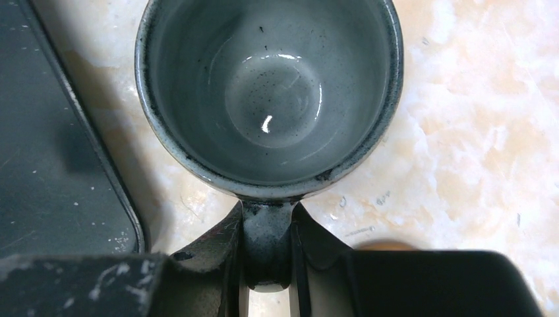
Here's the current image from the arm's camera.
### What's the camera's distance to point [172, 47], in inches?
~3.8 in

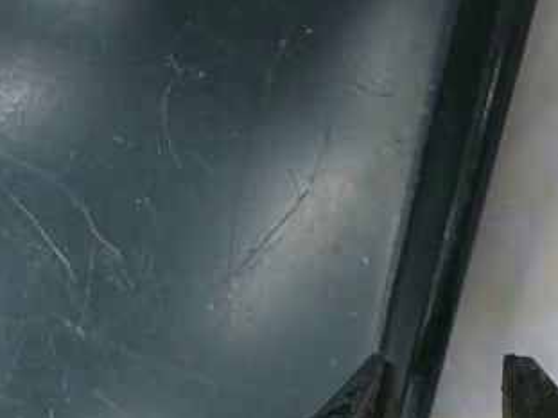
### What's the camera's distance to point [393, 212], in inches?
~6.9 in

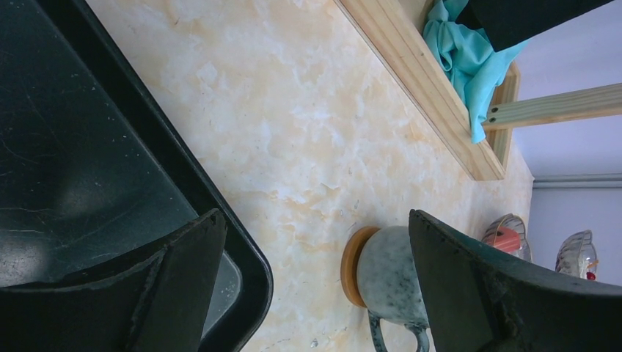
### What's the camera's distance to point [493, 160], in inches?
~19.4 in

